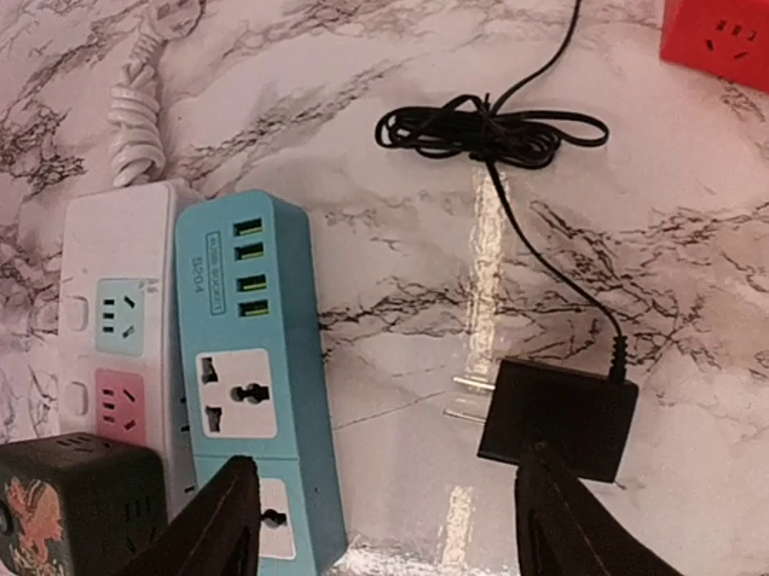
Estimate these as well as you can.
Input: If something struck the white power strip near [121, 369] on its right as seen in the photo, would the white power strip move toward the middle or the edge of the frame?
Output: The edge
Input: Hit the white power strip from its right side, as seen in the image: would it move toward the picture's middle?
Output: No
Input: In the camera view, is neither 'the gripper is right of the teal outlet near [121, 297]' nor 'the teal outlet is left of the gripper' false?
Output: Yes
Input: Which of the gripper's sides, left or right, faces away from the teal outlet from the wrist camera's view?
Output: Right
